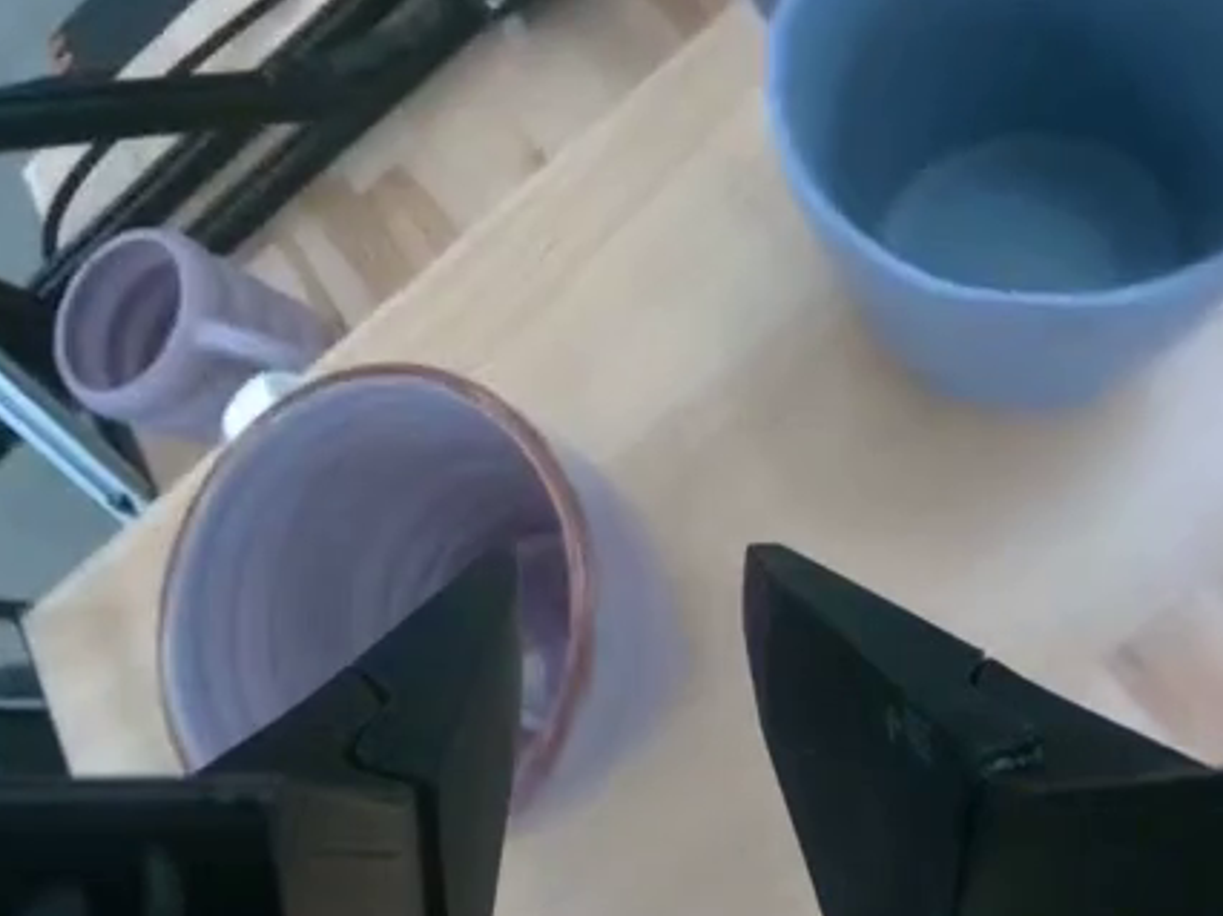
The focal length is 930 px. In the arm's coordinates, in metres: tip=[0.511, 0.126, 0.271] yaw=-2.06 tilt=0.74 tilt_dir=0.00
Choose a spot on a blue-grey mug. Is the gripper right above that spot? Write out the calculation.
Blue-grey mug: pixel (1092, 81)
Where the gripper would land: (799, 637)
Error right in the image ≈ 0.075 m
Error up in the image ≈ 0.112 m
Image right, in the arm's axes = (cos(yaw), sin(yaw)) = (cos(-2.06), sin(-2.06)) = (-0.470, -0.883)
Image up, in the arm's axes = (-sin(yaw), cos(yaw)) = (0.883, -0.470)
Move = error right · image right + error up · image up = 0.075 · (-0.470, -0.883) + 0.112 · (0.883, -0.470) = (0.064, -0.119) m
Target = tip + move = (0.511, 0.126) + (0.064, -0.119) = (0.575, 0.007) m
Distance to move = √(0.064² + (-0.119)²) = 0.135 m
Lined up (within 0.02 m)? 0.135 ≥ 0.02, so no
